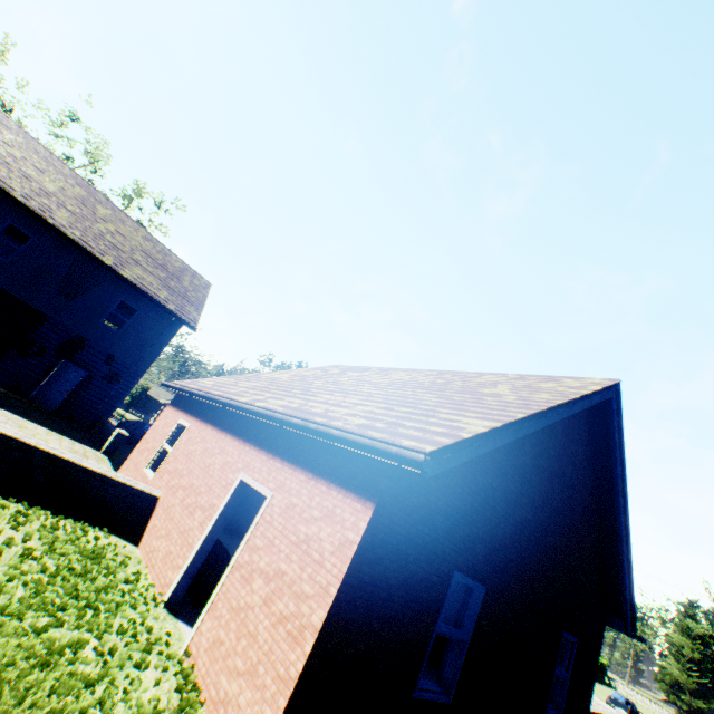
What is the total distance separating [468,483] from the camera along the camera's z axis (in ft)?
17.7

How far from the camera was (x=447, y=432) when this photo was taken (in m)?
4.52

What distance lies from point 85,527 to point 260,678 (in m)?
4.82

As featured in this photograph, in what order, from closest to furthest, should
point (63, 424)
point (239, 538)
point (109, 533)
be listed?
point (109, 533) → point (239, 538) → point (63, 424)

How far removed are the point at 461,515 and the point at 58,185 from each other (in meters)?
24.3

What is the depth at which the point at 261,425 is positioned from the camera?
704cm

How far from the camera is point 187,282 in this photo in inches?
905

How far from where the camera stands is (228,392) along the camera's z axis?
9.16 metres

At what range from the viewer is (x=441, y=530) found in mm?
4977

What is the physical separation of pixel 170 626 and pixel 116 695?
6.17ft

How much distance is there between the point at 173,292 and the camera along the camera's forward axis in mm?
20688

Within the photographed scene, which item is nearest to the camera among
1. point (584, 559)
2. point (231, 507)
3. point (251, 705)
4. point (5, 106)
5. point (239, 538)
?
point (251, 705)

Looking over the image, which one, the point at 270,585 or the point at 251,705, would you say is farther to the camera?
the point at 270,585

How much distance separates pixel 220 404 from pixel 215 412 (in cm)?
87

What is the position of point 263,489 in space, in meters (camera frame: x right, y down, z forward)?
(-1.49, 2.11, 5.71)

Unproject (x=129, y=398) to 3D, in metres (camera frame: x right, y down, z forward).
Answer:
(-32.27, 5.95, 50.75)

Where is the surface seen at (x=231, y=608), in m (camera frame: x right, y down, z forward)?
(-1.63, 3.27, 4.64)

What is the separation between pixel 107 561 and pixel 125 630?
1.84 m

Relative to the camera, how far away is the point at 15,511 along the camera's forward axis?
5.81 metres

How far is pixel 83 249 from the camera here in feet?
54.9

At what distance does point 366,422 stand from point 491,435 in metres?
1.72

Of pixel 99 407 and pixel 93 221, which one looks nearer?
pixel 99 407

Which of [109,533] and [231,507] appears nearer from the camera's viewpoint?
[231,507]
